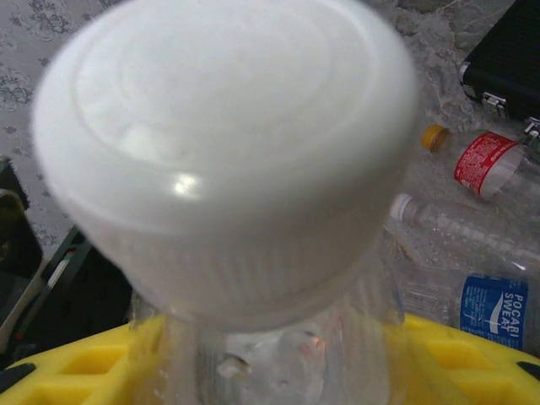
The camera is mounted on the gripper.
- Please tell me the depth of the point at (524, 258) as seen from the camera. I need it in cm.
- 32.8 centimeters
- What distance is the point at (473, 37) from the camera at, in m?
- 0.426 meters
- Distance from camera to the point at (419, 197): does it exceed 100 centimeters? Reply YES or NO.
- NO
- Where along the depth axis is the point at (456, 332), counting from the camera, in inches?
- 2.9 inches
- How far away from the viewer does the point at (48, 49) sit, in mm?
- 470 millimeters
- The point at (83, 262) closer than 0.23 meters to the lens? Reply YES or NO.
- YES
